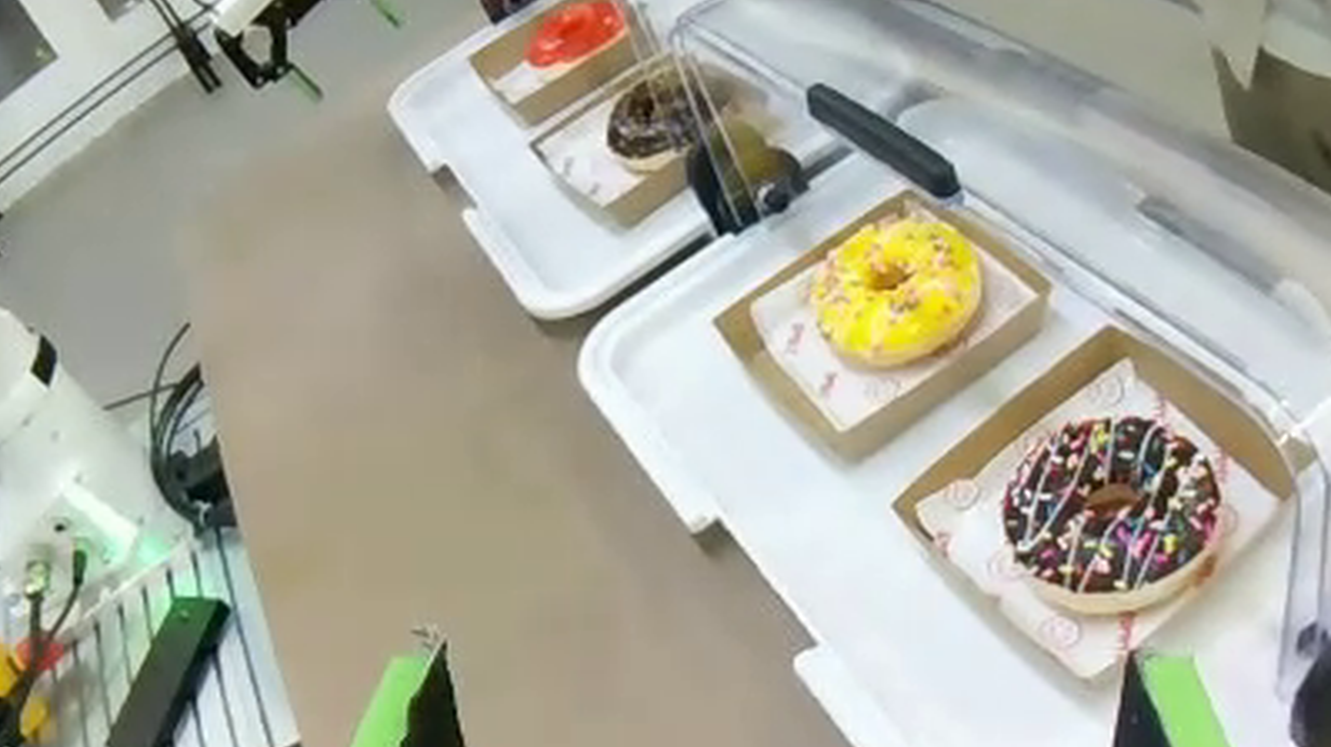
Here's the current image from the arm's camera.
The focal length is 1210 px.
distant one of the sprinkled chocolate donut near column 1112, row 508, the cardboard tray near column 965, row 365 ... The cardboard tray.
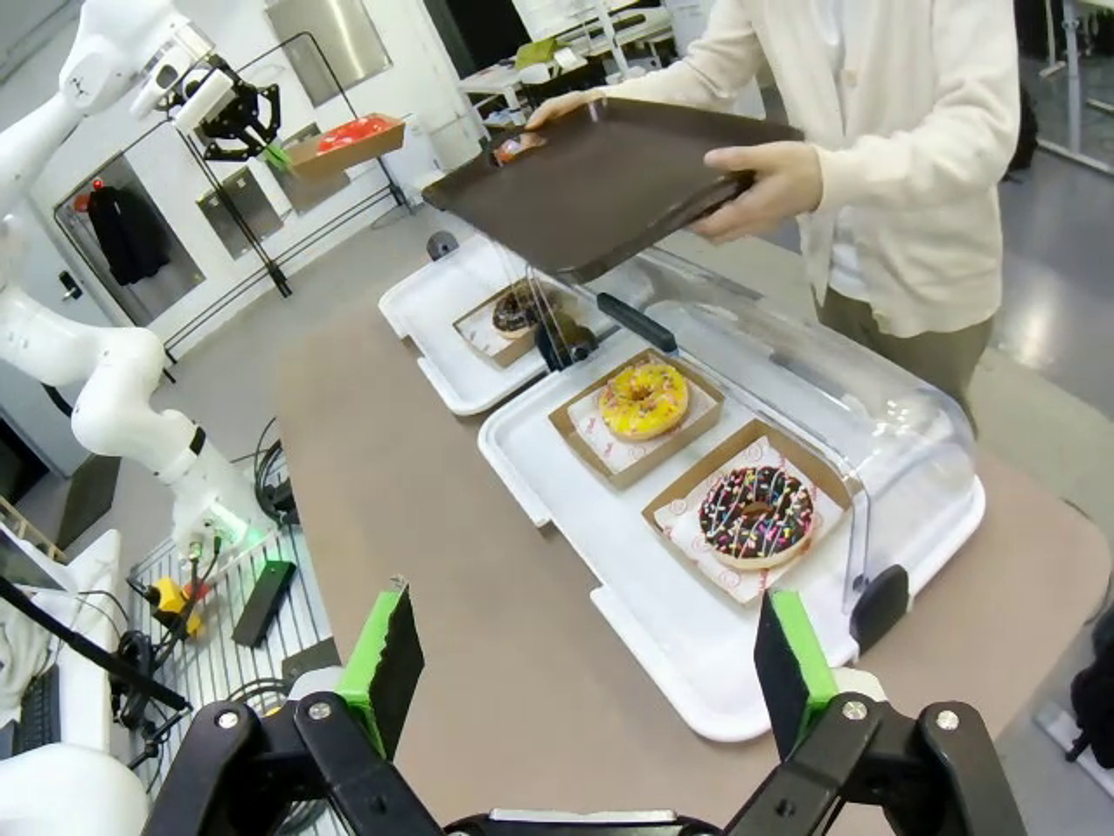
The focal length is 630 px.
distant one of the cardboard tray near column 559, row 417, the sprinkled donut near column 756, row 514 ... The cardboard tray.
